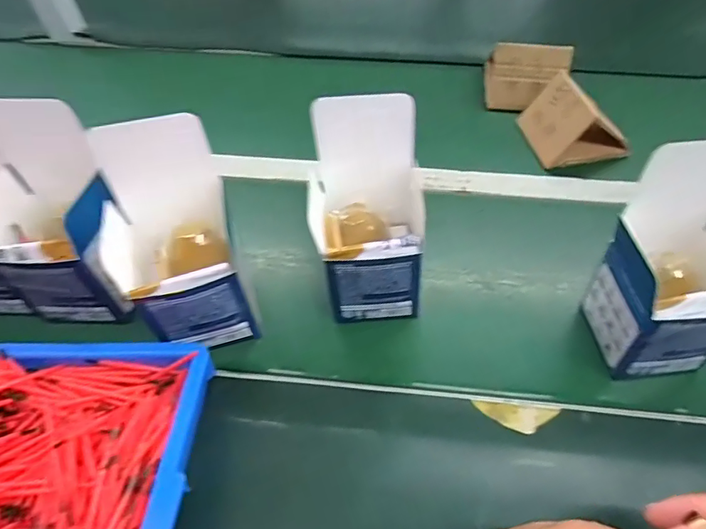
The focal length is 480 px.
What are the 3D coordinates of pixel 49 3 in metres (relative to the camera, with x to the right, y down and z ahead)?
(-0.468, -0.406, 0.797)

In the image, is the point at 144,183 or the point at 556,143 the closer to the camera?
the point at 144,183

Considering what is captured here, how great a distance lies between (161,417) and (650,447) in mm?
380

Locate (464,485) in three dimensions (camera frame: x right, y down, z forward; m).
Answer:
(0.084, 0.166, 0.356)

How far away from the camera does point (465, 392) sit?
0.402 meters

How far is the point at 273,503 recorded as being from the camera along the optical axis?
14.68 inches

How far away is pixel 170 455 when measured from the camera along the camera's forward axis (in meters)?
0.341

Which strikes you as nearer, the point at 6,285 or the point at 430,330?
the point at 6,285

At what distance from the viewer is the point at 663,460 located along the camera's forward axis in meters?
0.359

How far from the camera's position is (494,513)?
1.125ft

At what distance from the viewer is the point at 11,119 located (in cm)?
41.8

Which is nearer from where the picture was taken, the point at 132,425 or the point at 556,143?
the point at 132,425

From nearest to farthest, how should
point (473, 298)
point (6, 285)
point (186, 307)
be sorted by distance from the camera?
point (186, 307) → point (6, 285) → point (473, 298)

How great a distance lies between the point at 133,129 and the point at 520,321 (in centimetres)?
40.5

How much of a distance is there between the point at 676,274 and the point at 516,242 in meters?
0.174

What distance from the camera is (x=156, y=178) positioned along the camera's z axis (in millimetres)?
397

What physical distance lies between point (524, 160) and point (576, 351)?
0.892 feet

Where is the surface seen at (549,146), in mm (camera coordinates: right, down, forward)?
(245, -148, 582)

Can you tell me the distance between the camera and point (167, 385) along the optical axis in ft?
1.284

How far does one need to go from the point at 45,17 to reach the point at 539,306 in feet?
2.822

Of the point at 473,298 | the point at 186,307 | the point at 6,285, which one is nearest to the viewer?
the point at 186,307

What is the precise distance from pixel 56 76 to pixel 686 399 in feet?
3.382

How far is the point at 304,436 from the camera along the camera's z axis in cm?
39.1
